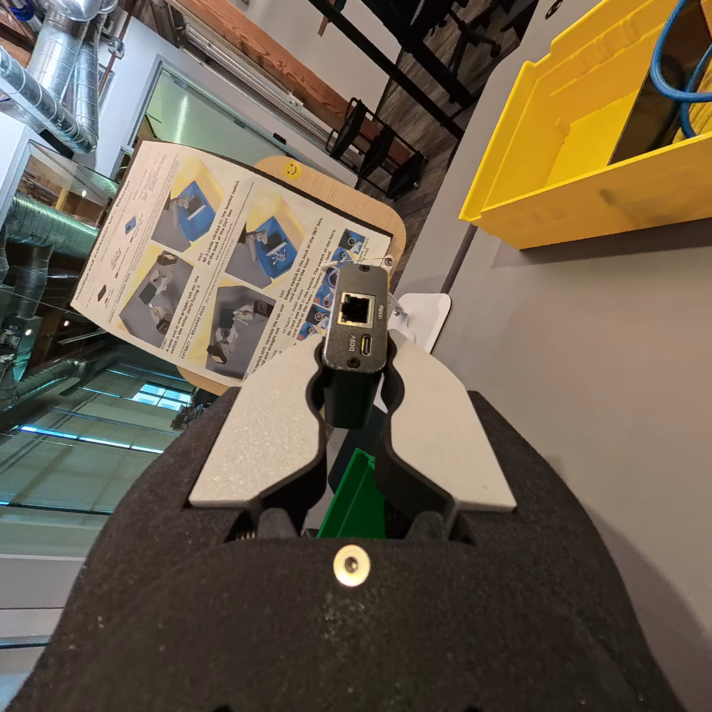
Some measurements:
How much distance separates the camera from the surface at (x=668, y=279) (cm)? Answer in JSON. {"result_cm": 25.6}
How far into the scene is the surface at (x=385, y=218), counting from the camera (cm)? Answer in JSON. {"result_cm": 42.3}
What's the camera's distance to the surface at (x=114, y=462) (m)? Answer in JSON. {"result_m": 4.258}
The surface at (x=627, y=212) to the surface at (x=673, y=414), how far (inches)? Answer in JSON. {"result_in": 7.0}
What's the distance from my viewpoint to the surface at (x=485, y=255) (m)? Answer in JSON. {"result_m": 0.457}
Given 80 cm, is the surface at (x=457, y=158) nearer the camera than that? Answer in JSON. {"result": true}
